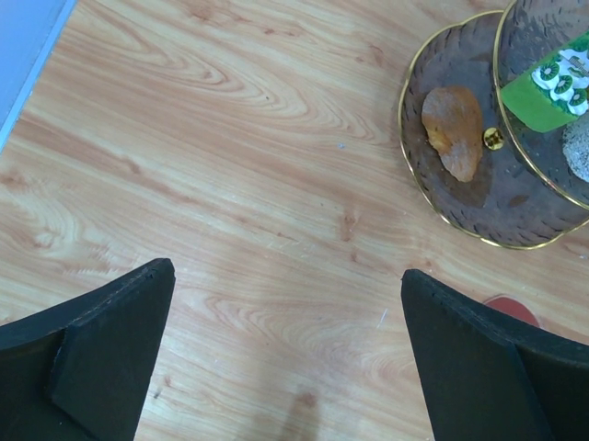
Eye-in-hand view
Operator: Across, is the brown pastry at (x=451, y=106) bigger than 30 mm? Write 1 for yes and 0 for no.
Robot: 1
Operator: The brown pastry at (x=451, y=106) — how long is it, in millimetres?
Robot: 95 mm
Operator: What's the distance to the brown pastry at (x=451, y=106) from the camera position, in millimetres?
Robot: 393 mm
